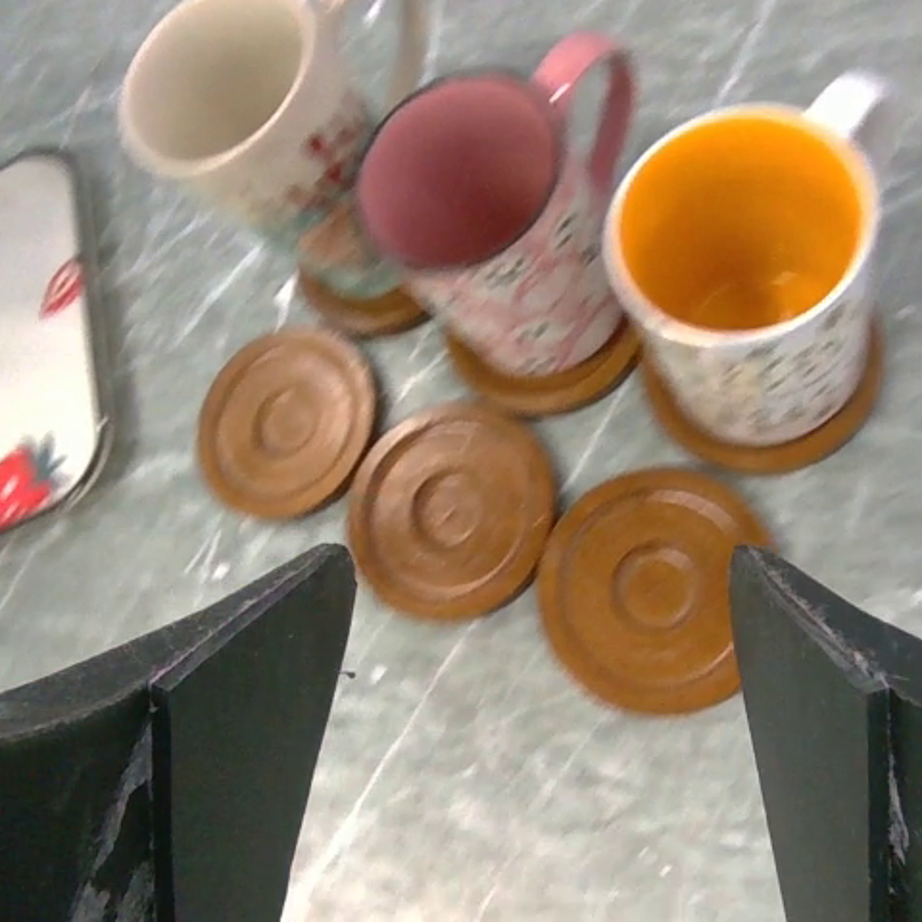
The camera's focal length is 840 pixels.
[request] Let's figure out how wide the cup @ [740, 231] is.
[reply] About 8.6 centimeters.
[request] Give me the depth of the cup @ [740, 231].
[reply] About 33.6 centimeters.
